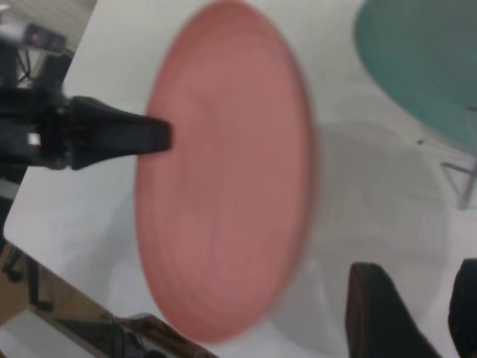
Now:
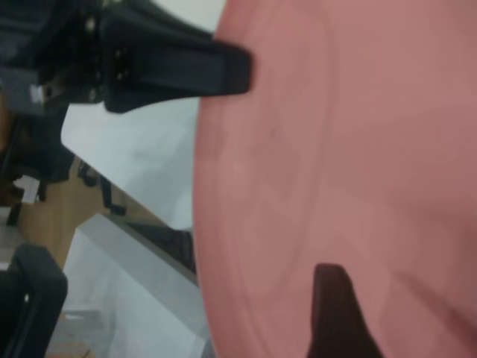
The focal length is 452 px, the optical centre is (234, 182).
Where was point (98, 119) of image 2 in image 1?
[43, 213]
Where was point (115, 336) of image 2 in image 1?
out of view
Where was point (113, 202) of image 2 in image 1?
[40, 298]
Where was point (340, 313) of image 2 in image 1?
on the gripper
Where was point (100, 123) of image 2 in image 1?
[46, 217]
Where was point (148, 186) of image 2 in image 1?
[93, 276]
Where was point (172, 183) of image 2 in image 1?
[117, 273]
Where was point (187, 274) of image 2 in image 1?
out of view
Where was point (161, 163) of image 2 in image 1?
[107, 255]
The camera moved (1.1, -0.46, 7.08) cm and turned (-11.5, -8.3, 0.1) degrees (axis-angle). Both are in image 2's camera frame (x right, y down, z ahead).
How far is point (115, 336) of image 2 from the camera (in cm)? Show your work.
Same point in image 1: out of view, so can't triangulate
Depth by eye ≈ 126.1 cm
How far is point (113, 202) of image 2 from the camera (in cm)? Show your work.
Same point in image 1: (40, 298)
Lens distortion: small
Corrected for the turn = (40, 298) rotated by (11.5, 8.3, -0.1) degrees = (118, 202)
Disparity in x = 118 - 113 = 5 px, too small to triangulate
Depth by eye ≈ 212.1 cm
